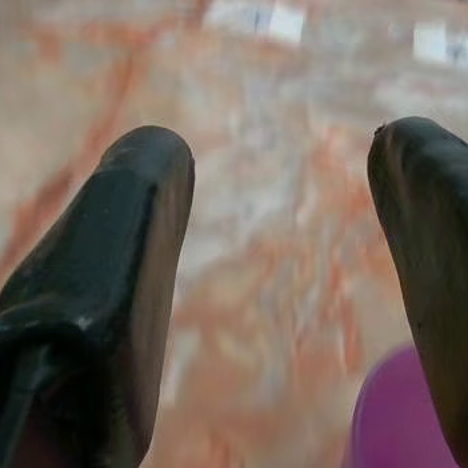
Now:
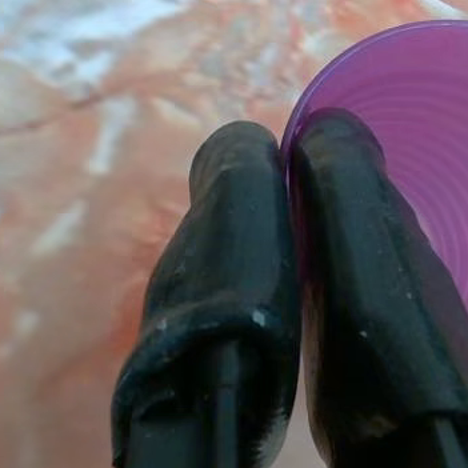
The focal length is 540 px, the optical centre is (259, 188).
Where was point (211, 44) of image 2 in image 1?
[265, 283]
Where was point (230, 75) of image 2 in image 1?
[282, 313]
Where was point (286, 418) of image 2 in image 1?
on the gripper
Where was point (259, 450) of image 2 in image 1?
on the gripper
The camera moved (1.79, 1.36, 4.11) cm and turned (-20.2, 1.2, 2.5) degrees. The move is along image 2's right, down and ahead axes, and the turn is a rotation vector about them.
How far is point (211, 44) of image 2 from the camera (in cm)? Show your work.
In image 1: (265, 283)
Lens distortion: small
Without the rotation = (265, 283) rotated by (20.2, -1.2, -2.5) degrees = (254, 91)
Disparity in y = 91 - 44 = 47 px
Pixels from centre = 91 - 188 = -97 px
Depth = (focal length * move down - pixels from centre * move ahead) / disparity = (540 * 1.36 - (-97) * 4.11) / 47 = (734.4 - (-398.67)) / 47 = 1133.07 / 47 = 24.1 cm
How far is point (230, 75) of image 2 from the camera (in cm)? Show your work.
In image 1: (282, 313)
Lens distortion: small
Without the rotation = (282, 313) rotated by (20.2, -1.2, -2.5) degrees = (271, 119)
Disparity in y = 119 - 75 = 44 px
Pixels from centre = 119 - 188 = -69 px
Depth = (focal length * move down - pixels from centre * move ahead) / disparity = (540 * 1.36 - (-69) * 4.11) / 44 = (734.4 - (-283.59)) / 44 = 1017.99 / 44 = 23.1 cm
